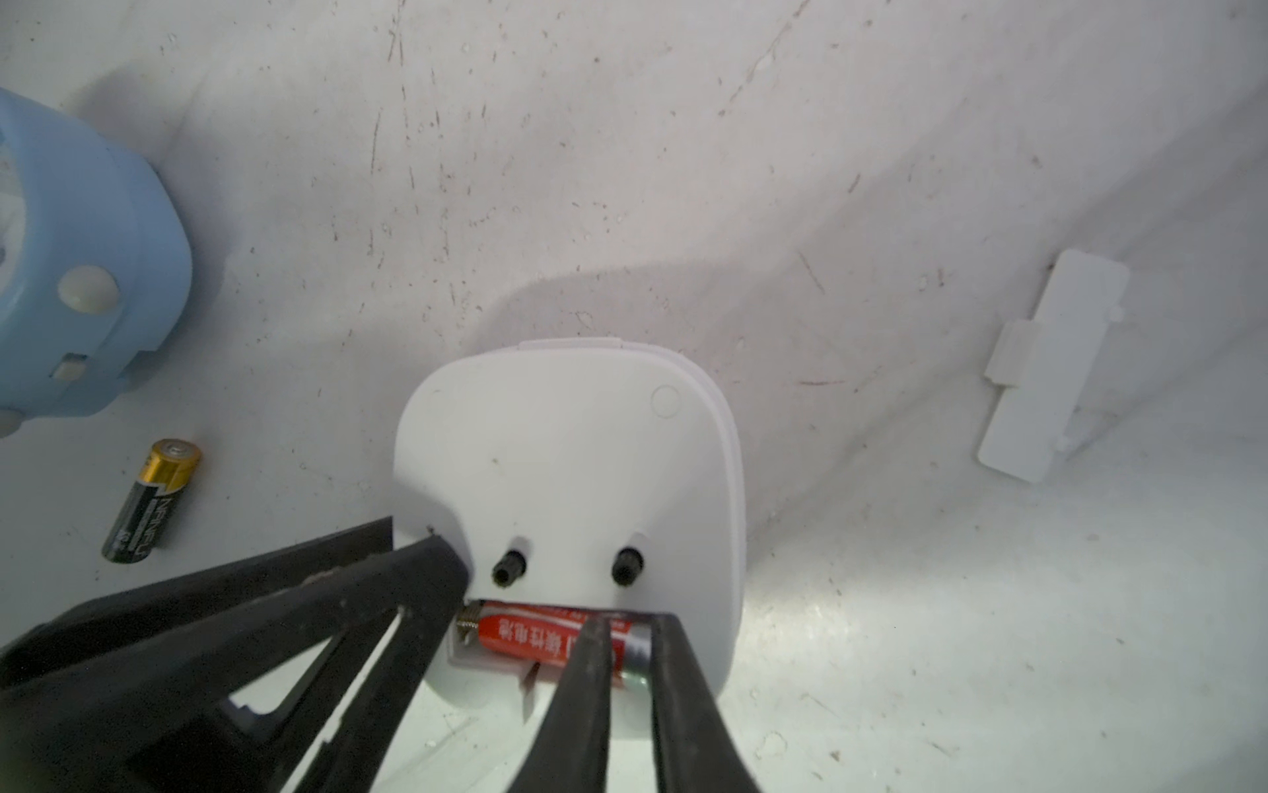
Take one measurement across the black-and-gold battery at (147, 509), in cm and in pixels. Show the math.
Real size: about 5.1 cm
Edges: (121, 562), (182, 440)
Size in pixels = sqrt((182 - 121)^2 + (562 - 440)^2) = 136 px
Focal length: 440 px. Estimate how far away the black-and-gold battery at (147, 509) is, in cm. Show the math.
Depth = focal length * real size / size in pixels = 440 * 5.1 / 136 = 16.5 cm
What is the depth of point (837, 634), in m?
0.132
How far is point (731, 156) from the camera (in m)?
0.135
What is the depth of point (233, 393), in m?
0.174
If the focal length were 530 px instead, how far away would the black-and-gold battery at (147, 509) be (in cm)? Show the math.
Depth = focal length * real size / size in pixels = 530 * 5.1 / 136 = 19.9 cm
